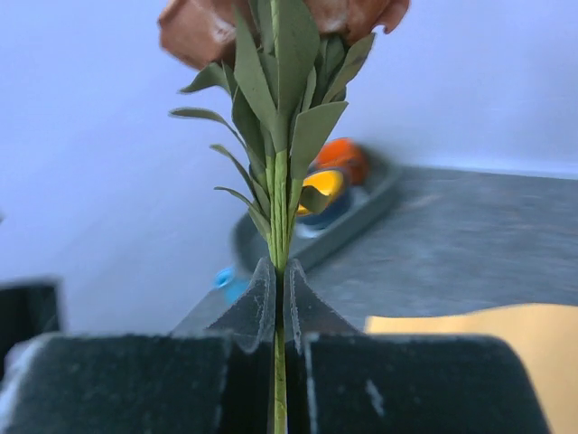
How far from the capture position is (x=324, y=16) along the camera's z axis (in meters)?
0.109

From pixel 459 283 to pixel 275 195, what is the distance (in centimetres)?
42.3

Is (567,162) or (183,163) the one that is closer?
(567,162)

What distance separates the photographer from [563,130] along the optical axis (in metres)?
0.471

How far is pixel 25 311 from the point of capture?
10.72 inches

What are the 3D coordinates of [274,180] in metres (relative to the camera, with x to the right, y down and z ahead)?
(-0.005, -0.013, 0.123)

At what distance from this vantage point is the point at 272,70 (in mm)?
107

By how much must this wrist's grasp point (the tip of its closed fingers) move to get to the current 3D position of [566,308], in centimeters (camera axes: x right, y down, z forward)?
(27.8, 6.9, 19.6)

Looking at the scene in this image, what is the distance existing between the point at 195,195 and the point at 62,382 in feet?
2.622

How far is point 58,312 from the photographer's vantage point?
11.05 inches

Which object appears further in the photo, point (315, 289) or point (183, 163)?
point (183, 163)

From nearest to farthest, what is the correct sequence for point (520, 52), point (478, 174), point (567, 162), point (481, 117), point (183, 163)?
1. point (520, 52)
2. point (567, 162)
3. point (481, 117)
4. point (478, 174)
5. point (183, 163)

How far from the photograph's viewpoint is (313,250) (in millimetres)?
619

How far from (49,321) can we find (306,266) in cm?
42.6

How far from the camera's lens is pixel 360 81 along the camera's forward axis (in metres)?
0.678

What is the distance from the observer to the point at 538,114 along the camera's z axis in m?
0.480

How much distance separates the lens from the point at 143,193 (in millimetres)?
744

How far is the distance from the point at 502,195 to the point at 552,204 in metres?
0.068

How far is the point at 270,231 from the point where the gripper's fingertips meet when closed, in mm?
25

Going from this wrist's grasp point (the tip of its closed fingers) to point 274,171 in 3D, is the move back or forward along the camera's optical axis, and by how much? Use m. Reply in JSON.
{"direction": "back", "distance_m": 0.026}

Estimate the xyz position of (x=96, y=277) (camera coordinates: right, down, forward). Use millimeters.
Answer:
(-394, 122, 722)

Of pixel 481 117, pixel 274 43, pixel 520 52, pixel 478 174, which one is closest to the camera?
pixel 274 43

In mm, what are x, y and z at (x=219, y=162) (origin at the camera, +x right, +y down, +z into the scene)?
(-157, -129, 822)

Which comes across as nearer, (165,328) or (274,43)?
(274,43)

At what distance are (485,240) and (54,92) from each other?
2.486 feet

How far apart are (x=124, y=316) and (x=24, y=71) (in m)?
0.505

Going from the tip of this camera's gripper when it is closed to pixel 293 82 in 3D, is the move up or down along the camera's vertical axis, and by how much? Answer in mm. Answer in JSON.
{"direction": "up", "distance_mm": 63}
